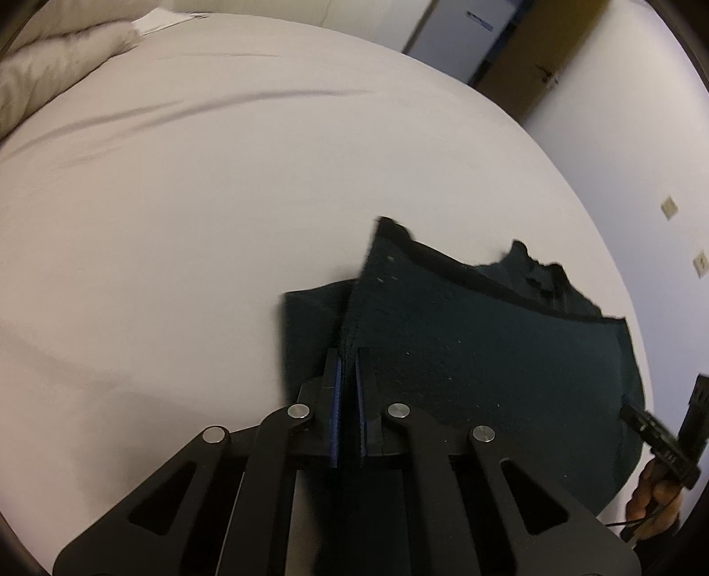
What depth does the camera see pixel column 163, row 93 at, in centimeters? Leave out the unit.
22.3
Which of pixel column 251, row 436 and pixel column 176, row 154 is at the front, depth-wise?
pixel column 251, row 436
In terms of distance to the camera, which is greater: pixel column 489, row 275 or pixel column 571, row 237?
pixel column 571, row 237
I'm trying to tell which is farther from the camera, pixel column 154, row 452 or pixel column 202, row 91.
pixel column 202, row 91
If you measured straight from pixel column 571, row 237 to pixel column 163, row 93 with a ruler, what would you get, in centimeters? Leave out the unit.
73.2
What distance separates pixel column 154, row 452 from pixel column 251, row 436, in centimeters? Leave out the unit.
8.4
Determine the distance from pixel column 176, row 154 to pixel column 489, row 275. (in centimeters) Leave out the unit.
30.8
